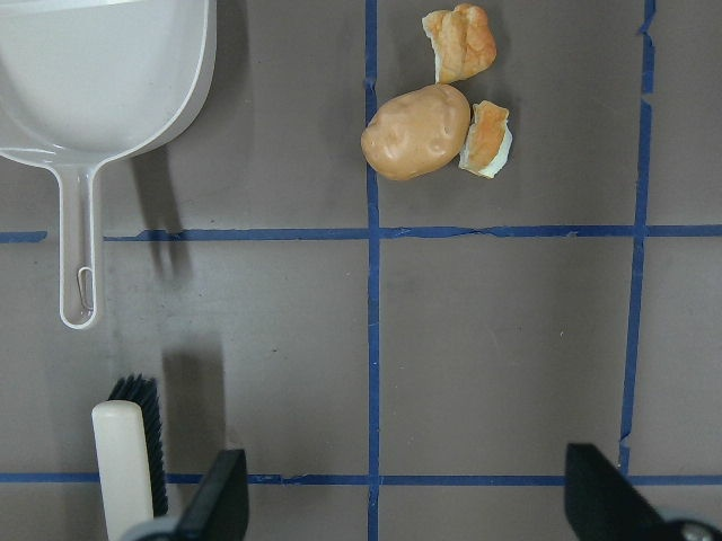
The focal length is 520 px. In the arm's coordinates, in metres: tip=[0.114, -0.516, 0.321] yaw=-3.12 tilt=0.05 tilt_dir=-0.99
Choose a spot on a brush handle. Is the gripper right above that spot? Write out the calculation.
Brush handle: pixel (119, 431)
Going straight down, the gripper lands at: (388, 310)
Error right in the picture ≈ -0.232 m
Error up in the picture ≈ -0.092 m
Picture right, in the arm's axes = (cos(yaw), sin(yaw)) = (cos(-3.12), sin(-3.12)) = (-1.000, -0.022)
Picture up, in the arm's axes = (-sin(yaw), cos(yaw)) = (0.022, -1.000)
Move = error right × picture right + error up × picture up = -0.232 × (-1.000, -0.022) + (-0.092) × (0.022, -1.000) = (0.230, 0.097) m
New position = tip + move = (0.114, -0.516) + (0.230, 0.097) = (0.344, -0.419) m
Length of the move = √(0.230² + 0.097²) = 0.250 m
Lined up (within 0.02 m)? 0.250 ≥ 0.02, so no
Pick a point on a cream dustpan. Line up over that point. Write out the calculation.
Cream dustpan: pixel (106, 78)
Going straight down, the gripper lands at: (388, 310)
Error right in the picture ≈ -0.243 m
Error up in the picture ≈ 0.214 m
Picture right, in the arm's axes = (cos(yaw), sin(yaw)) = (cos(-3.12), sin(-3.12)) = (-1.000, -0.022)
Picture up, in the arm's axes = (-sin(yaw), cos(yaw)) = (0.022, -1.000)
Move = error right × picture right + error up × picture up = -0.243 × (-1.000, -0.022) + 0.214 × (0.022, -1.000) = (0.248, -0.209) m
New position = tip + move = (0.114, -0.516) + (0.248, -0.209) = (0.362, -0.725) m
Length of the move = √(0.248² + (-0.209)²) = 0.324 m
Lined up before moving (within 0.02 m)? 0.324 ≥ 0.02, so no
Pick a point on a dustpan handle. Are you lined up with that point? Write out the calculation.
Dustpan handle: pixel (81, 236)
Going straight down, the gripper lands at: (388, 310)
Error right in the picture ≈ -0.236 m
Error up in the picture ≈ 0.074 m
Picture right, in the arm's axes = (cos(yaw), sin(yaw)) = (cos(-3.12), sin(-3.12)) = (-1.000, -0.022)
Picture up, in the arm's axes = (-sin(yaw), cos(yaw)) = (0.022, -1.000)
Move = error right × picture right + error up × picture up = -0.236 × (-1.000, -0.022) + 0.074 × (0.022, -1.000) = (0.238, -0.069) m
New position = tip + move = (0.114, -0.516) + (0.238, -0.069) = (0.352, -0.585) m
Length of the move = √(0.238² + (-0.069)²) = 0.248 m
Lined up (within 0.02 m)? 0.248 ≥ 0.02, so no
